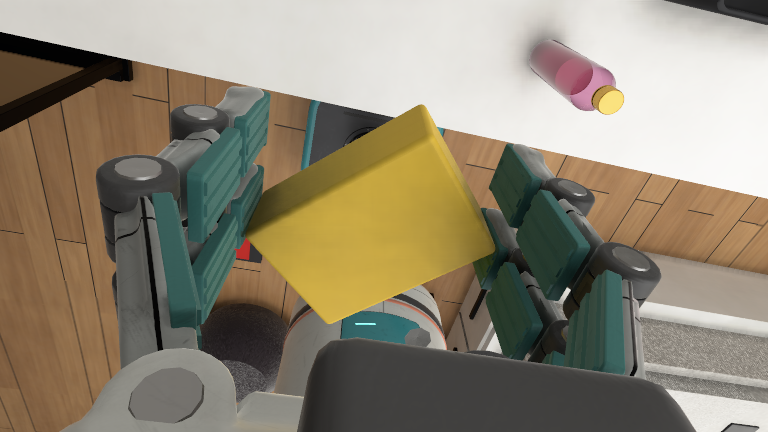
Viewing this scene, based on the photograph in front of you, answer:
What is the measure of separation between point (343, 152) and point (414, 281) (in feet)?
0.170

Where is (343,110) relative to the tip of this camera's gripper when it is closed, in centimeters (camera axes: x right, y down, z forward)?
(-13.3, -34.3, 127.0)

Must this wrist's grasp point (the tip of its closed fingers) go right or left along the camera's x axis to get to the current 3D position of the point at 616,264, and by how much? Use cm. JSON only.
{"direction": "right", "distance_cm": 5.5}

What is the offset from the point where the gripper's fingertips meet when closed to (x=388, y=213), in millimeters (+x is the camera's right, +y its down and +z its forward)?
(3, 6, -14)

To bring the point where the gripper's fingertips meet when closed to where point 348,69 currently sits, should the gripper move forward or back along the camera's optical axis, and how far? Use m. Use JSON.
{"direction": "forward", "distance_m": 0.399}

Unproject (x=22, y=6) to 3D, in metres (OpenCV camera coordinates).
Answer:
(-0.425, -0.247, 0.503)

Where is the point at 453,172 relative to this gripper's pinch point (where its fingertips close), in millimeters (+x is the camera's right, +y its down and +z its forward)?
(23, -6, -20)

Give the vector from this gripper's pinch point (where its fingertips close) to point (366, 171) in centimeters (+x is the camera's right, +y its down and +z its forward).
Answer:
(-0.3, -0.6, -2.1)

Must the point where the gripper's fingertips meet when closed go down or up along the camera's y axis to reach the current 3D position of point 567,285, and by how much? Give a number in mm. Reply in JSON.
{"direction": "down", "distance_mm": 25}

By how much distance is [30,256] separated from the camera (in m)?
1.975

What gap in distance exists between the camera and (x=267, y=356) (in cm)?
200.5

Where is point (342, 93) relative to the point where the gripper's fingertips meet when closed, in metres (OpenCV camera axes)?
(-0.053, -0.155, 0.416)

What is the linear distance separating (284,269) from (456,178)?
6.6cm

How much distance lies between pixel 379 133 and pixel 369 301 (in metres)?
0.060

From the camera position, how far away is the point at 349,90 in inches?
22.17

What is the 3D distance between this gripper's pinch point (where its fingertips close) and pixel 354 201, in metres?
0.018

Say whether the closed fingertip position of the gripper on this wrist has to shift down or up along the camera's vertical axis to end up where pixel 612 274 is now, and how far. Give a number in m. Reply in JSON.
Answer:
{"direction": "down", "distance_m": 0.020}

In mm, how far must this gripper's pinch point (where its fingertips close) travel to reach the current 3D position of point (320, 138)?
1364

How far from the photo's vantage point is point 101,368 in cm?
241.3

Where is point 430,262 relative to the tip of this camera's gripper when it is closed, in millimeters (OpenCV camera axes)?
(18, 23, -3)
